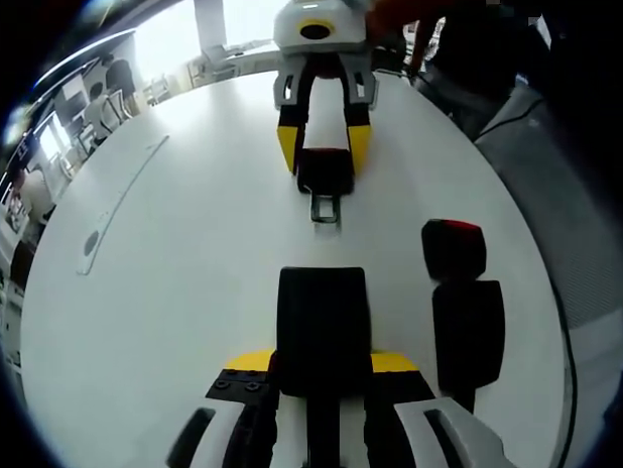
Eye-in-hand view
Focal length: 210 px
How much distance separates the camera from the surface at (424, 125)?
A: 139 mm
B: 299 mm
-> B: 299 mm
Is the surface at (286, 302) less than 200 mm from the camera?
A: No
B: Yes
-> B: Yes
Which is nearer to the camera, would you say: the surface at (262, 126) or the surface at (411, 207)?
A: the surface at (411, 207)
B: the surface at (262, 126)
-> A: the surface at (411, 207)
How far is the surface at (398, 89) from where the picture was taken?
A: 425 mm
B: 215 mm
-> A: 425 mm
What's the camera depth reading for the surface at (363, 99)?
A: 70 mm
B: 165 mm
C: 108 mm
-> B: 165 mm
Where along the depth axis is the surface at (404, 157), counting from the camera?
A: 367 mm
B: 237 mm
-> B: 237 mm
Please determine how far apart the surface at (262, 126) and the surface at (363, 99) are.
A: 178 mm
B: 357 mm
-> A: 178 mm
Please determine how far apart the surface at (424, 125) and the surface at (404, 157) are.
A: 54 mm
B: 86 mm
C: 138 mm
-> C: 138 mm
